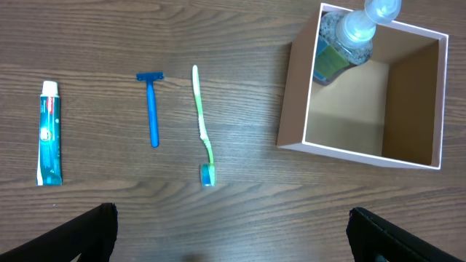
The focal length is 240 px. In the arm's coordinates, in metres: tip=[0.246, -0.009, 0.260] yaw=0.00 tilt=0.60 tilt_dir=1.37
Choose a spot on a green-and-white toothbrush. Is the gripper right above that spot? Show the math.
Green-and-white toothbrush: at (207, 167)
Spot straight below the gripper: (210, 176)
Offset right in the image ≈ -0.003 m
Offset up in the image ≈ 0.013 m
Image right, in the arm's axes = (cos(yaw), sin(yaw)) = (cos(0.00), sin(0.00)) = (1.000, 0.000)
Image up, in the arm's axes = (-sin(yaw), cos(yaw)) = (0.000, 1.000)
Move = offset right * image right + offset up * image up = -0.003 * (1.000, 0.000) + 0.013 * (0.000, 1.000) = (-0.003, 0.013) m
New position = tip + move = (0.246, -0.009) + (-0.003, 0.013) = (0.243, 0.004) m
Length of the move = sqrt((-0.003)^2 + 0.013^2) = 0.013 m
Lined up (within 0.02 m)? 0.013 < 0.02, so yes
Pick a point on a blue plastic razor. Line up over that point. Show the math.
Blue plastic razor: at (151, 76)
Spot straight below the gripper: (210, 176)
Offset right in the image ≈ -0.092 m
Offset up in the image ≈ 0.150 m
Image right, in the arm's axes = (cos(yaw), sin(yaw)) = (cos(0.00), sin(0.00)) = (1.000, 0.000)
Image up, in the arm's axes = (-sin(yaw), cos(yaw)) = (0.000, 1.000)
Move = offset right * image right + offset up * image up = -0.092 * (1.000, 0.000) + 0.150 * (0.000, 1.000) = (-0.092, 0.150) m
New position = tip + move = (0.246, -0.009) + (-0.092, 0.150) = (0.154, 0.141) m
Length of the move = sqrt((-0.092)^2 + 0.150^2) = 0.176 m
Already lined up (within 0.02 m)? 0.176 >= 0.02, so no
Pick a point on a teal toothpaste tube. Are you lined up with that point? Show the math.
Teal toothpaste tube: at (49, 164)
Spot straight below the gripper: (210, 176)
Offset right in the image ≈ -0.224 m
Offset up in the image ≈ 0.016 m
Image right, in the arm's axes = (cos(yaw), sin(yaw)) = (cos(0.00), sin(0.00)) = (1.000, 0.000)
Image up, in the arm's axes = (-sin(yaw), cos(yaw)) = (0.000, 1.000)
Move = offset right * image right + offset up * image up = -0.224 * (1.000, 0.000) + 0.016 * (0.000, 1.000) = (-0.224, 0.016) m
New position = tip + move = (0.246, -0.009) + (-0.224, 0.016) = (0.022, 0.007) m
Length of the move = sqrt((-0.224)^2 + 0.016^2) = 0.225 m
Lined up (within 0.02 m)? 0.225 >= 0.02, so no
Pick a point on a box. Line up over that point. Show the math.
Box: at (366, 119)
Spot straight below the gripper: (210, 176)
Offset right in the image ≈ 0.267 m
Offset up in the image ≈ 0.095 m
Image right, in the arm's axes = (cos(yaw), sin(yaw)) = (cos(0.00), sin(0.00)) = (1.000, 0.000)
Image up, in the arm's axes = (-sin(yaw), cos(yaw)) = (0.000, 1.000)
Move = offset right * image right + offset up * image up = 0.267 * (1.000, 0.000) + 0.095 * (0.000, 1.000) = (0.267, 0.095) m
New position = tip + move = (0.246, -0.009) + (0.267, 0.095) = (0.513, 0.086) m
Length of the move = sqrt(0.267^2 + 0.095^2) = 0.283 m
Already lined up (within 0.02 m)? 0.283 >= 0.02, so no
